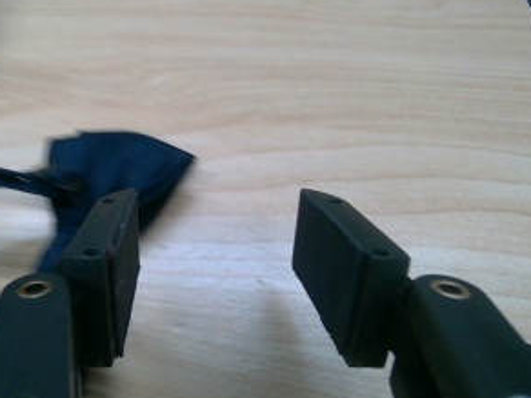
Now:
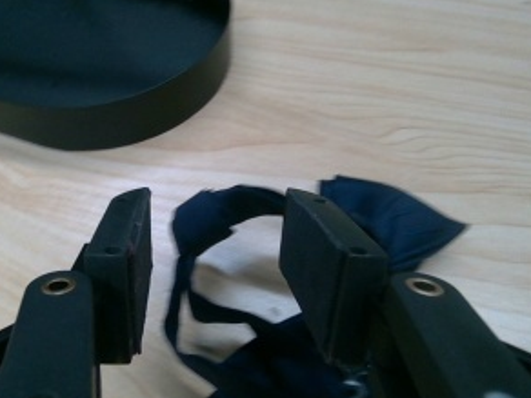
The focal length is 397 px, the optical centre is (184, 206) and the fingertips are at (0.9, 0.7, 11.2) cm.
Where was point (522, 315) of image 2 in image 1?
[260, 242]
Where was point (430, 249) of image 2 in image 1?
[165, 192]
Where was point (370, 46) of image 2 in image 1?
out of view
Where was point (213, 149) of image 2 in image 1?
out of view
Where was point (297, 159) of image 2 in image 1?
[42, 122]
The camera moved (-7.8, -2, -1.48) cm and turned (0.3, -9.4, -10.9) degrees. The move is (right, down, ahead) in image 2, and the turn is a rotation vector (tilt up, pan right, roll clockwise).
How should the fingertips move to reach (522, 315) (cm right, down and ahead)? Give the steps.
In image 1: (260, 242)
Lens distortion: small
Corrected for the turn = (260, 242) rotated by (-0.3, 9.4, 10.9) degrees = (321, 266)
Shift in x = 321 - 522 = -201 px
Pixels from centre = 321 - 184 = 137 px
Depth = (focal length * move right - pixels from centre * move ahead) / shift = (397 * (-7.8) - 137 * (-1.48)) / (-201) = (-3096.6 - (-202.76)) / (-201) = -2893.84 / (-201) = 14.4 cm
Right of the camera = (x - centre x) * depth / focal length = (522 - 184) * 14.4 / 397 = 12.3 cm
Down from the camera = (y - centre y) * depth / focal length = (315 - 206) * 14.4 / 397 = 4.0 cm
From the fingertips = (right, down, depth) - fingertips = (12.3, 4.0, 14.4) - (0.9, 0.7, 11.2) = (11.4, 3.3, 3.2) cm
Would the fingertips close on that exact spot? no
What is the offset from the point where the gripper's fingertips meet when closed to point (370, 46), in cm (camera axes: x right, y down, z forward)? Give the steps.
In image 1: out of view, so can't triangulate
Estimated depth ~ 23.0 cm
Right of the camera = (x - centre x) * depth / focal length = (370 - 184) * 23.0 / 397 = 10.8 cm
Down from the camera = (y - centre y) * depth / focal length = (46 - 206) * 23.0 / 397 = -9.3 cm
From the fingertips = (right, down, depth) - fingertips = (10.8, -9.3, 23.0) - (0.9, 0.7, 11.2) = (9.9, -10.0, 11.8) cm
Would the fingertips close on that exact spot? no
